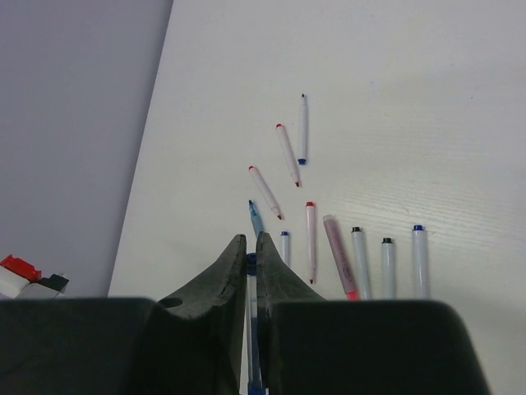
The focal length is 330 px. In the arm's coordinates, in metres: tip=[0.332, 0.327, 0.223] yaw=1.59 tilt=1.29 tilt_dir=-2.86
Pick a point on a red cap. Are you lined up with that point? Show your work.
Red cap: pixel (17, 265)
Spot straight below the gripper: (404, 270)
Gap right in the image ≈ -0.094 m
Gap up in the image ≈ -0.008 m
Image right, in the arm's axes = (cos(yaw), sin(yaw)) = (cos(1.59), sin(1.59)) = (-0.019, 1.000)
Image up, in the arm's axes = (-sin(yaw), cos(yaw)) = (-1.000, -0.019)
Move = gap right * image right + gap up * image up = -0.094 * (-0.019, 1.000) + (-0.008) * (-1.000, -0.019) = (0.010, -0.094) m
Target = tip + move = (0.332, 0.327) + (0.010, -0.094) = (0.342, 0.233) m
Length of the move = sqrt(0.010^2 + (-0.094)^2) = 0.095 m
Lined up (within 0.02 m)? 0.095 >= 0.02, so no
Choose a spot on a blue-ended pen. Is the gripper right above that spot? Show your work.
Blue-ended pen: pixel (255, 216)
Spot straight below the gripper: (404, 270)
Gap right in the image ≈ -0.171 m
Gap up in the image ≈ 0.079 m
Image right, in the arm's axes = (cos(yaw), sin(yaw)) = (cos(1.59), sin(1.59)) = (-0.019, 1.000)
Image up, in the arm's axes = (-sin(yaw), cos(yaw)) = (-1.000, -0.019)
Move = gap right * image right + gap up * image up = -0.171 * (-0.019, 1.000) + 0.079 * (-1.000, -0.019) = (-0.076, -0.173) m
Target = tip + move = (0.332, 0.327) + (-0.076, -0.173) = (0.256, 0.154) m
Length of the move = sqrt((-0.076)^2 + (-0.173)^2) = 0.189 m
Lined up (within 0.02 m)? 0.189 >= 0.02, so no
